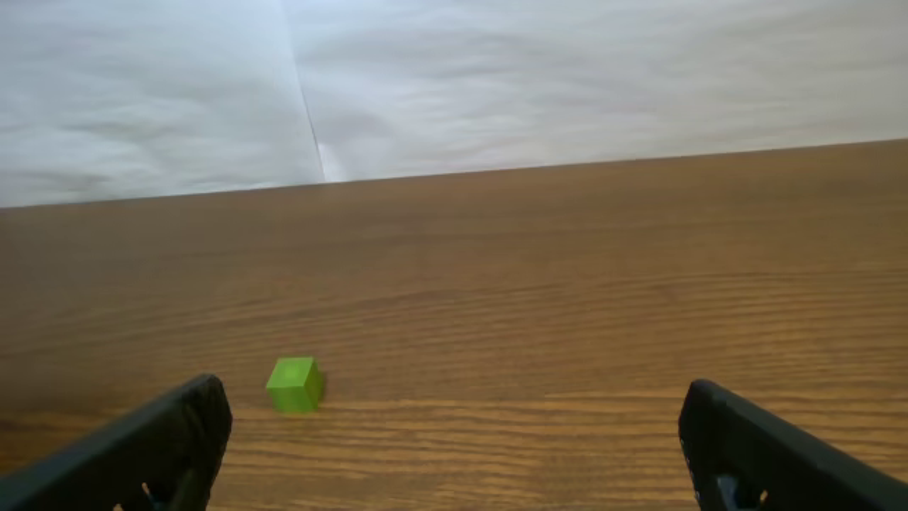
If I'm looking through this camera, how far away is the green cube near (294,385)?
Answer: 30.3 cm.
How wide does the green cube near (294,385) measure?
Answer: 3.6 cm.
